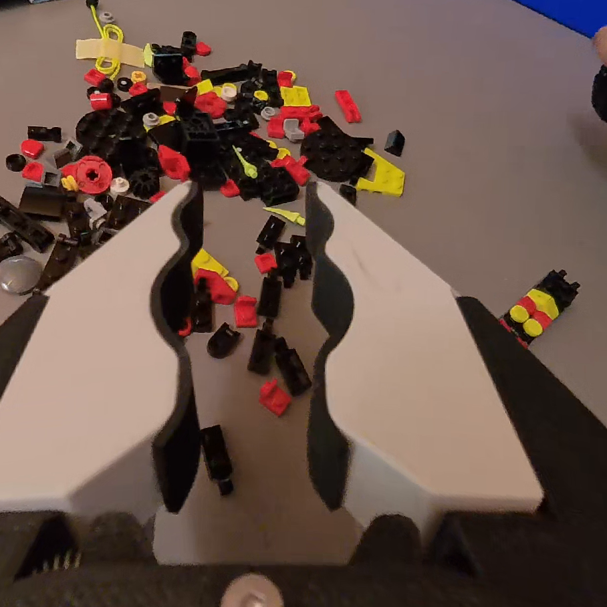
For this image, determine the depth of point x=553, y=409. about 80 mm
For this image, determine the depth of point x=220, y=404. about 198 mm
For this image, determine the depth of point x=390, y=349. about 87 mm
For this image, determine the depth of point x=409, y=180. about 291 mm
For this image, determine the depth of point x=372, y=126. about 304 mm
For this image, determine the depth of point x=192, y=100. about 255 mm
